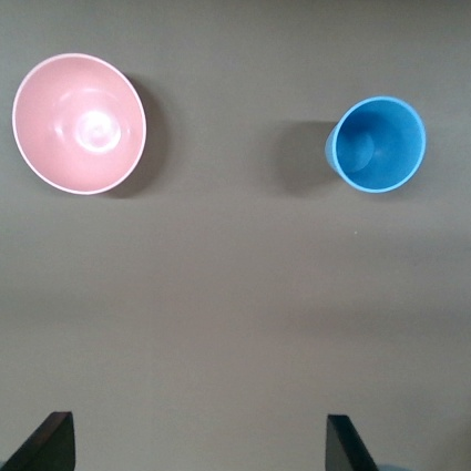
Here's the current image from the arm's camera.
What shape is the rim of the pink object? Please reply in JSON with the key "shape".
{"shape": "round"}
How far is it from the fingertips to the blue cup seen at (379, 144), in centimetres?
40 centimetres
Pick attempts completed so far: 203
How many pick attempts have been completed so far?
So far, 203 pick attempts have been completed.
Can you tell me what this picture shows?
A pink bowl and a blue cup sit apart on a plain grey surface, with two dark gripper fingers visible at the bottom edge.
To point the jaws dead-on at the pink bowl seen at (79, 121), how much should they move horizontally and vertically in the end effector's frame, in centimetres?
16 centimetres left / 18 centimetres up
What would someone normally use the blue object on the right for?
Holding drinks
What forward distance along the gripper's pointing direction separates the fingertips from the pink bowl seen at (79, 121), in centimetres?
33 centimetres
